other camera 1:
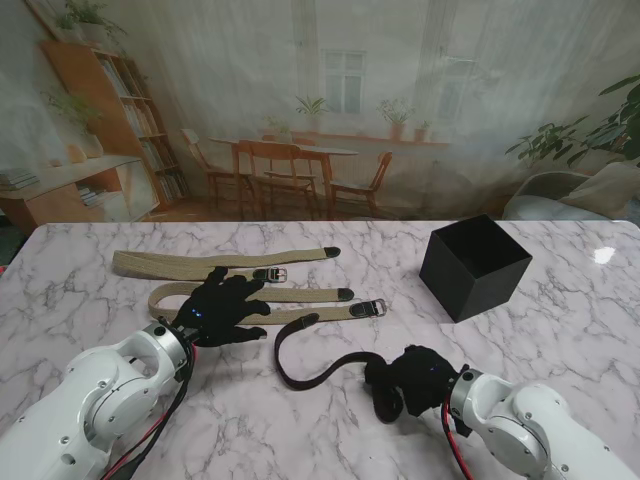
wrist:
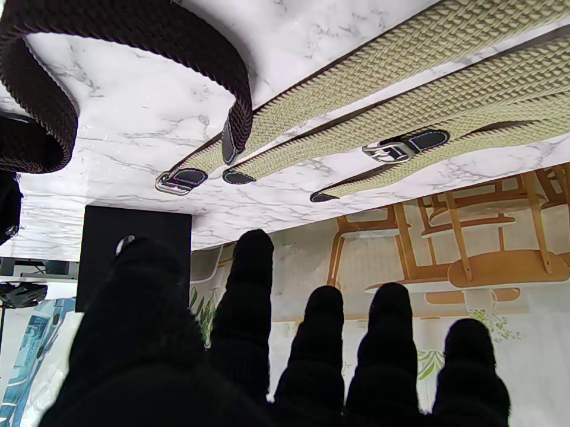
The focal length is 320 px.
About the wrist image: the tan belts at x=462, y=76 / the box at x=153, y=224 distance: 432 millimetres
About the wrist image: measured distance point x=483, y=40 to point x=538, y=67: 53 millimetres
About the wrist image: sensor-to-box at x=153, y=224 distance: 491 millimetres
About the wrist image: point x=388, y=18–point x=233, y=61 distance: 89 millimetres
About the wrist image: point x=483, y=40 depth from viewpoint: 177 millimetres
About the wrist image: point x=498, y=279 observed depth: 532 millimetres
